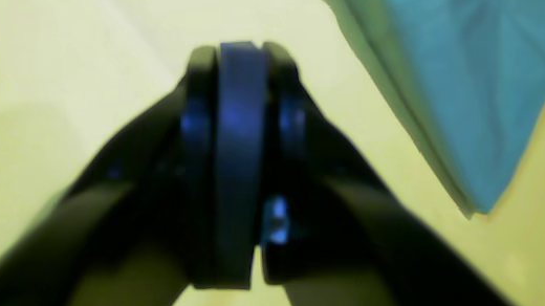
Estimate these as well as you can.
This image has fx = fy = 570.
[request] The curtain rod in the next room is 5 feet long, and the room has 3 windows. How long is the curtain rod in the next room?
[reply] The curtain rod is 5 feet long.
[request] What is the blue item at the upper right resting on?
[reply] The blue cloth-like item is lying on a pale yellow surface.
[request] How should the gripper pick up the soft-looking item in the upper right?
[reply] Pinch an edge or corner gently
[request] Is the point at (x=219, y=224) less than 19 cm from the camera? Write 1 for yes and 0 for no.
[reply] 1
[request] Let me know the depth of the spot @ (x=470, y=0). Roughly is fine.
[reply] 31 cm
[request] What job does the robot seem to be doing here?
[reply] Possibly handling a cloth
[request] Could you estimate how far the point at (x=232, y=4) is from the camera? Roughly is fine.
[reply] 23 cm
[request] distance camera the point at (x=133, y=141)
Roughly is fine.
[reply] 9 cm
